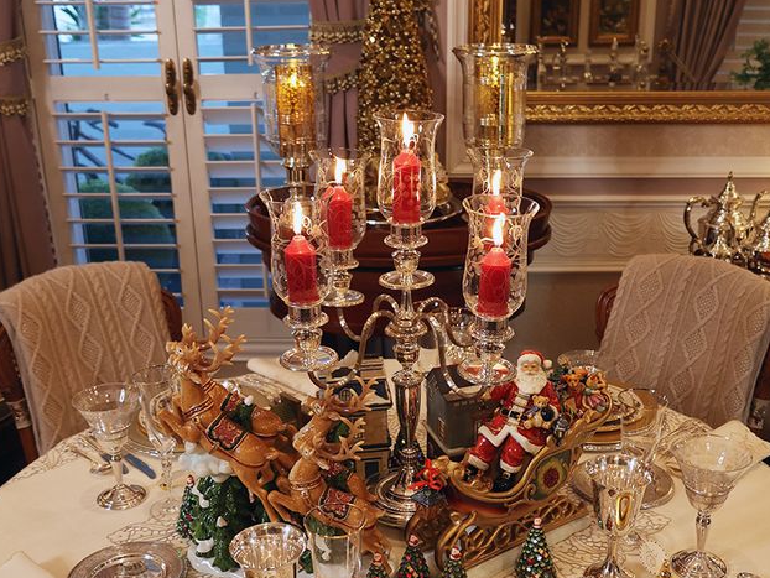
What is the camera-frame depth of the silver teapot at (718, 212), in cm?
273.2
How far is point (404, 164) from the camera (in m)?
1.404
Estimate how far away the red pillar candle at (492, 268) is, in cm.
132.6
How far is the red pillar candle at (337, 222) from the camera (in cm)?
146.8
